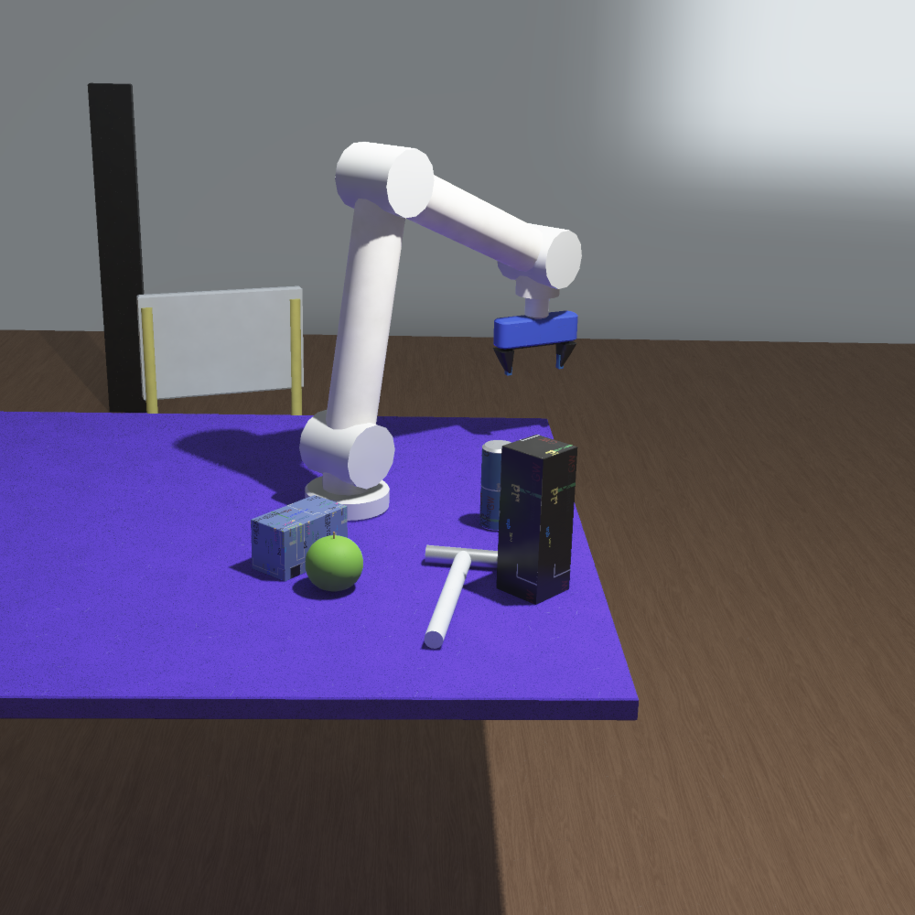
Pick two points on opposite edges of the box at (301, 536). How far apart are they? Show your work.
Real size ≈ 14.6 cm
Edges: (252, 556), (346, 519)
Size in the image = √((346 − 252)² + (556 − 519)²) = 101 px
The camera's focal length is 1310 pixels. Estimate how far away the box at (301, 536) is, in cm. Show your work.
Depth = focal length × real size / size in the image = 1310 × 14.6 / 101 = 189.4 cm
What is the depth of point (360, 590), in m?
1.811
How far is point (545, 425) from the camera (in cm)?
252.5
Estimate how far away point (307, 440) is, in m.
2.054
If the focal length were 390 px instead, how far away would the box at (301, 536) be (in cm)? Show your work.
Depth = focal length × real size / size in the image = 390 × 14.6 / 101 = 56.4 cm
